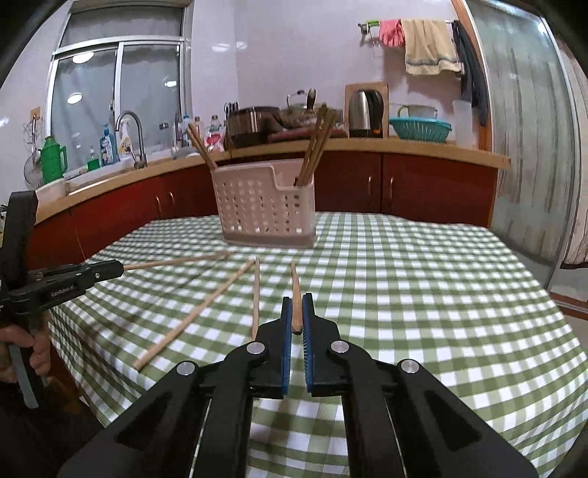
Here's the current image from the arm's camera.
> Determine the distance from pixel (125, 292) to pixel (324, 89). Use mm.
Approx. 1414 millimeters.
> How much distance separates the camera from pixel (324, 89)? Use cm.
Approx. 112.5 centimeters.
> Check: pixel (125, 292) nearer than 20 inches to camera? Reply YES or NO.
YES.
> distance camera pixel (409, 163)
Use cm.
Approx. 57.7 centimeters.
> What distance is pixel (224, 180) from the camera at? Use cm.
Approx. 37.4 centimeters.
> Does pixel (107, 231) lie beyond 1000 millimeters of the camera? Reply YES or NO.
NO.
